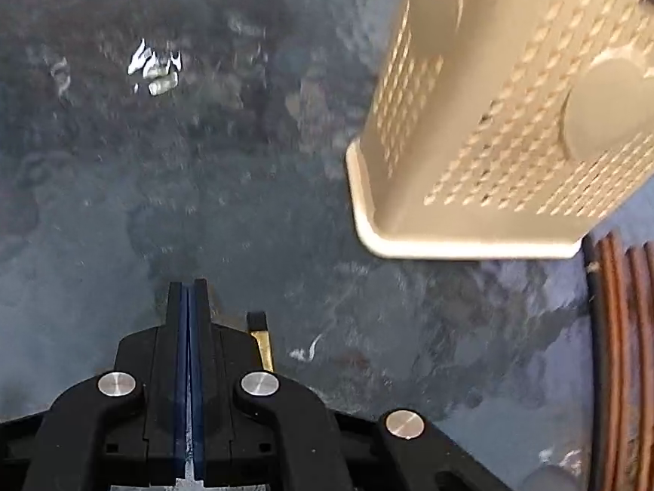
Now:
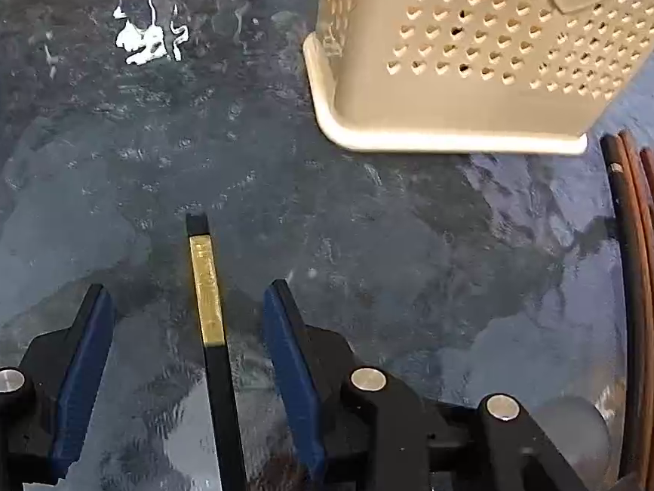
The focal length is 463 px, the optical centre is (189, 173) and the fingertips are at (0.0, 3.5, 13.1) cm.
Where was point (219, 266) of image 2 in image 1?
[269, 352]
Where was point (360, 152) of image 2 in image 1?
[387, 258]
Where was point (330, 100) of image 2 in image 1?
[369, 211]
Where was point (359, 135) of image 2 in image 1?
[389, 243]
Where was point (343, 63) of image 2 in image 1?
[388, 191]
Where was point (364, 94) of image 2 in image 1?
[400, 215]
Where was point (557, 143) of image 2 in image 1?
[552, 248]
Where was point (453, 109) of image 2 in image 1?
[470, 226]
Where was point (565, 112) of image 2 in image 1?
[562, 228]
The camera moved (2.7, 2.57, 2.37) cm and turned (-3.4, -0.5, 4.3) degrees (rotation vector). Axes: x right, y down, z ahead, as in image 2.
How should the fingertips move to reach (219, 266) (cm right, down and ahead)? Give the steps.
In image 1: (269, 352)
Lens distortion: too large to triangulate
Estimated depth ≈ 13.8 cm
Right of the camera = (x - centre x) × depth / focal length = (219 - 189) × 13.8 / 463 = 0.9 cm
Down from the camera = (y - centre y) × depth / focal length = (266 - 173) × 13.8 / 463 = 2.8 cm
From the fingertips = (right, down, depth) - fingertips = (0.9, 2.8, 13.8) - (0.0, 3.5, 13.1) = (0.9, -0.7, 0.7) cm
Is that point where the fingertips would close? maybe
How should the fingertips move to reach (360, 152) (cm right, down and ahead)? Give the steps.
In image 1: (387, 258)
Lens distortion: too large to triangulate
Estimated depth ≈ 15.9 cm
Right of the camera ≈ 6.1 cm
Down from the camera ≈ -0.7 cm
From the fingertips = (right, down, depth) - fingertips = (6.1, -0.7, 15.9) - (0.0, 3.5, 13.1) = (6.1, -4.2, 2.8) cm
Is that point where the fingertips would close? no
